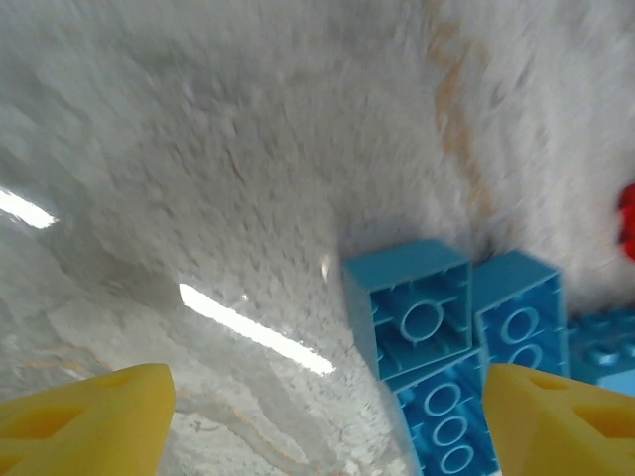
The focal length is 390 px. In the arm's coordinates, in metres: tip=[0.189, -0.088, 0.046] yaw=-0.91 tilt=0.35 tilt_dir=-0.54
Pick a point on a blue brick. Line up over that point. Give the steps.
Blue brick: pixel (409, 297)
Where the gripper would land: (291, 315)
Offset right in the image ~ 0.028 m
Offset up in the image ~ 0.012 m
Image right, in the arm's axes = (cos(yaw), sin(yaw)) = (cos(-0.91), sin(-0.91)) = (0.614, -0.790)
Image up, in the arm's axes = (-sin(yaw), cos(yaw)) = (0.790, 0.614)
Move = offset right * image right + offset up * image up = 0.028 * (0.614, -0.790) + 0.012 * (0.790, 0.614) = (0.027, -0.015) m
Goal = tip + move = (0.189, -0.088) + (0.027, -0.015) = (0.216, -0.103) m
Length of the move = sqrt(0.027**2 + (-0.015)**2) = 0.031 m
Lined up already (within 0.02 m)? 0.031 >= 0.02, so no
